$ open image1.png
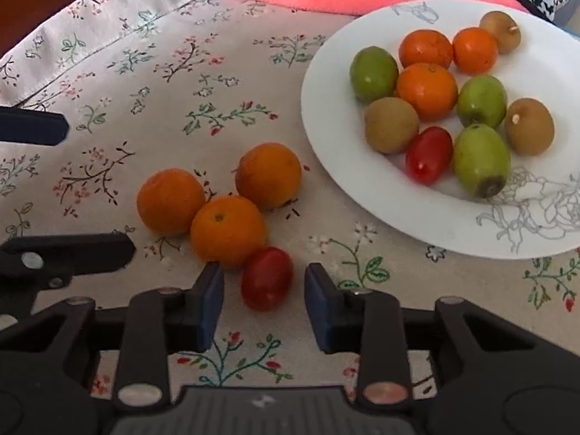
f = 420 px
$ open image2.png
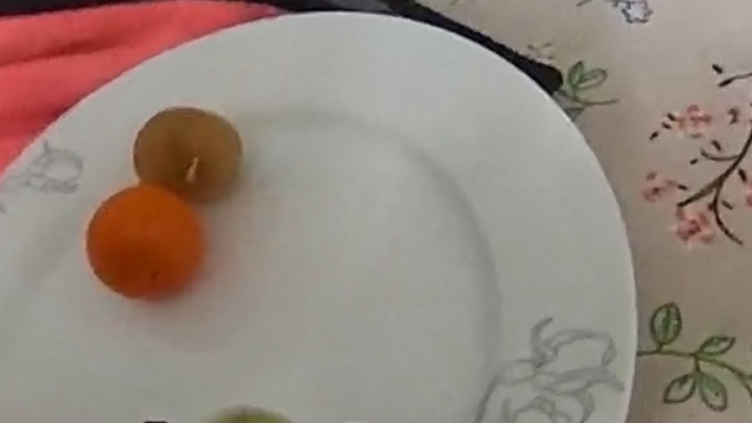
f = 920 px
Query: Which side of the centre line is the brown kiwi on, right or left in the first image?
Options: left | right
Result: right
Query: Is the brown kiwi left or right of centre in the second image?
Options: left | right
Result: left
